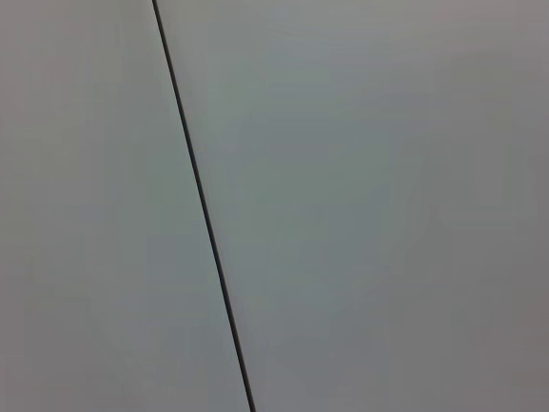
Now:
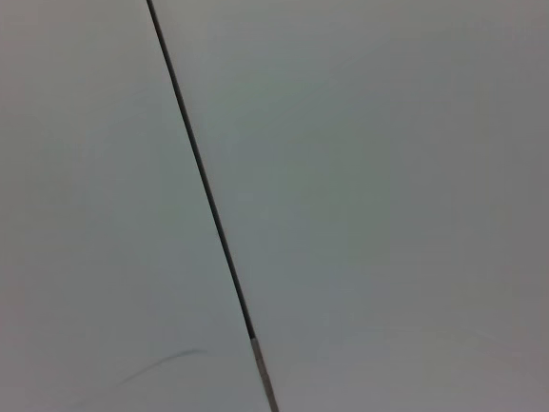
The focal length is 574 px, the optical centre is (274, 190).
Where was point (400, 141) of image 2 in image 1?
[433, 346]
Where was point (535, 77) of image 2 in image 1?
out of view
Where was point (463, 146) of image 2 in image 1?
[496, 355]
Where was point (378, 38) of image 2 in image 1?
[409, 248]
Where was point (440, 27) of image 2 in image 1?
[466, 241]
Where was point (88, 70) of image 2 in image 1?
[147, 270]
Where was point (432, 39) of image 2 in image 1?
[460, 251]
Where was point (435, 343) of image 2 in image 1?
out of view
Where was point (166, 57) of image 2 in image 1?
[217, 257]
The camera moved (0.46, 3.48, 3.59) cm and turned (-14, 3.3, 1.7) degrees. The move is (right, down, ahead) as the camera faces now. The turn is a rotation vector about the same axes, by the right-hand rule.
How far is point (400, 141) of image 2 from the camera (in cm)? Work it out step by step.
Match in image 1: (433, 346)
Lens distortion: small
Without the rotation = (433, 346) rotated by (14, -3.3, -1.7) degrees = (395, 197)
Parallax in y = 197 − 141 = 56 px
Pixels from centre = 197 − 190 = 7 px
Depth = (focal length × move down − pixels from centre × move ahead) / parallax = (574 × 3.48 − 7 × 3.59) / 56 = (1997.52 − 25.13) / 56 = 1972.39 / 56 = 35.2 cm
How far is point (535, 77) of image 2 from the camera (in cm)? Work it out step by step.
Match in image 1: out of view, so can't triangulate
Depth by eye ≈ 34.8 cm
